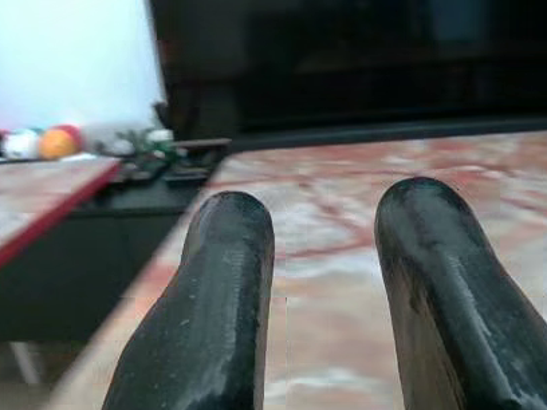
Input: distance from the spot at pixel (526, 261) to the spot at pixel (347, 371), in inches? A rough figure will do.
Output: approx 8 inches
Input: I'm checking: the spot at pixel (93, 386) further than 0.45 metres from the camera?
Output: No.
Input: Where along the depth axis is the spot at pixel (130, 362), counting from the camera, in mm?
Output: That's 64 millimetres.
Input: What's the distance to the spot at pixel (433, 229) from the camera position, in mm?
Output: Around 83 millimetres.
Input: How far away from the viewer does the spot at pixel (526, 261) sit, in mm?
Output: Approximately 432 millimetres.
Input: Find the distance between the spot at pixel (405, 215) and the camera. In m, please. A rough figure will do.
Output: I'd say 0.09 metres.
